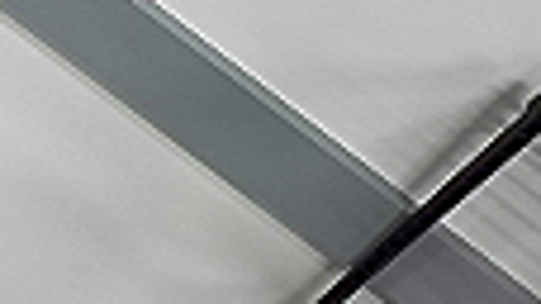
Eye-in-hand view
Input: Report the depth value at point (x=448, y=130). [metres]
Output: roughly 0.495 metres
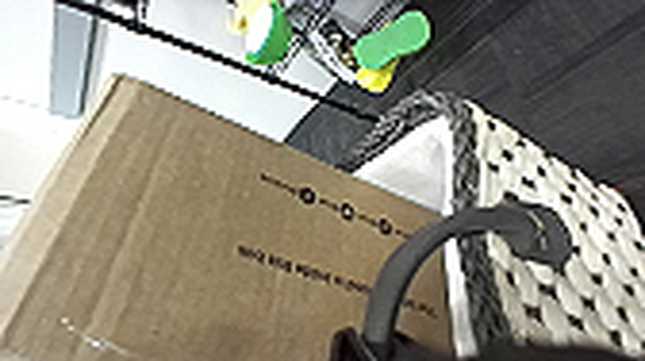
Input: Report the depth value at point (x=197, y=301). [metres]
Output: roughly 0.145 metres
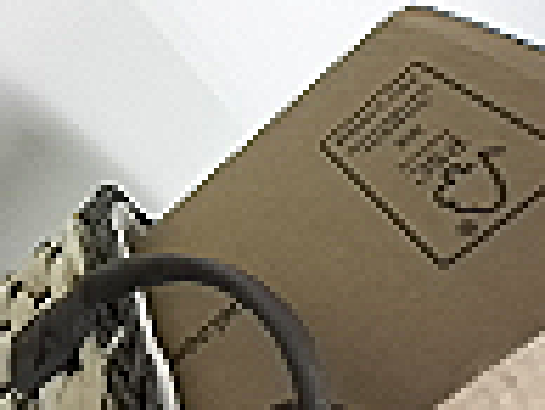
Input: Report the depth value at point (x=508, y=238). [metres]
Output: roughly 0.132 metres
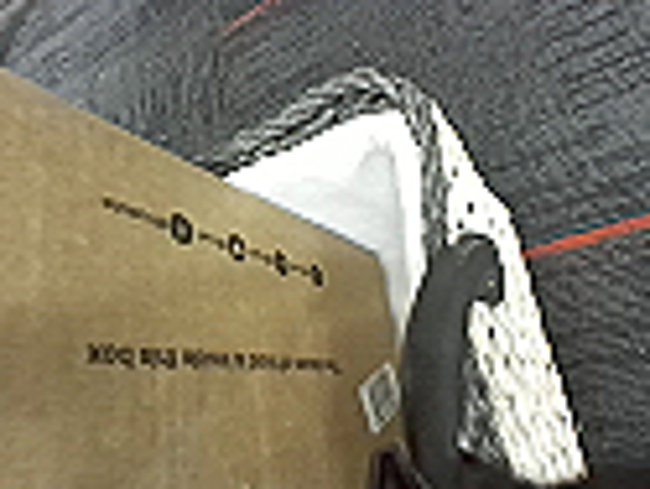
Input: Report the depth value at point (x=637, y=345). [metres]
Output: roughly 0.263 metres
